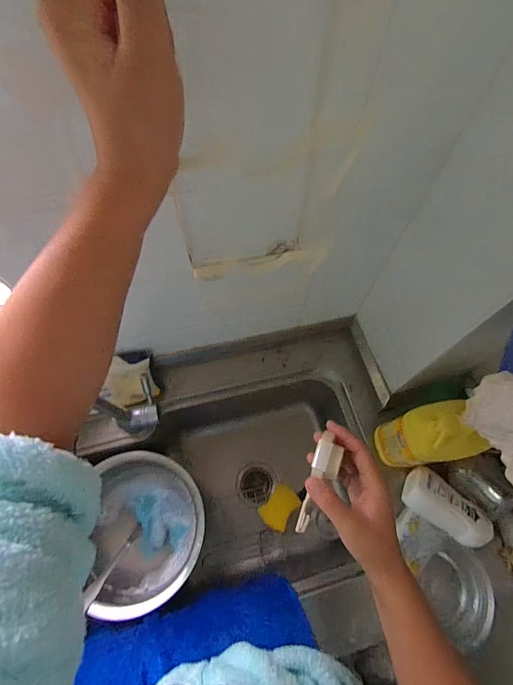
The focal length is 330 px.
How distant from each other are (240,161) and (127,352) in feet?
1.616

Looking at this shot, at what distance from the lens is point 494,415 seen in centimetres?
30.2

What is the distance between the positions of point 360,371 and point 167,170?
2.056ft

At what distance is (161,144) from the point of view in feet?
0.699

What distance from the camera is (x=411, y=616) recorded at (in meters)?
0.315

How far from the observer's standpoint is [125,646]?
55.8cm

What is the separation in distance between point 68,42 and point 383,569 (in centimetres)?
46.4

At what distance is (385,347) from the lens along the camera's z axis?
688 millimetres

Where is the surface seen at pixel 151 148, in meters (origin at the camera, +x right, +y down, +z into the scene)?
(-0.065, -0.118, 0.211)

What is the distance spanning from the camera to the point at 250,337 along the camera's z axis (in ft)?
2.578

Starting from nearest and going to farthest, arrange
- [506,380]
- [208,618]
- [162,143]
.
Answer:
[162,143] < [506,380] < [208,618]

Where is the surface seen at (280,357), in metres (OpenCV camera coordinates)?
(0.059, 0.037, 0.797)

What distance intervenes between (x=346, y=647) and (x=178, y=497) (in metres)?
0.430

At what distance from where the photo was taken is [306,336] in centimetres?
78.1

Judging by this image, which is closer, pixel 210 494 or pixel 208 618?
pixel 208 618

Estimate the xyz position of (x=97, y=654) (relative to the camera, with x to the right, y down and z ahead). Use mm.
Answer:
(-266, 522, 547)

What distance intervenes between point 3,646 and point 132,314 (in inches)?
21.90

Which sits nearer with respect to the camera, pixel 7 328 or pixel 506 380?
pixel 7 328

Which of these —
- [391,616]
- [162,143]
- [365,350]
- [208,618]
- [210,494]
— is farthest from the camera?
[210,494]

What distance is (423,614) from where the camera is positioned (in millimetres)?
317

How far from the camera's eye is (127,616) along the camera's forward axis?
23.87 inches

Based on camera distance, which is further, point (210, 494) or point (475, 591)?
point (210, 494)

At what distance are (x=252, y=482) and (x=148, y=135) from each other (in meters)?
0.823
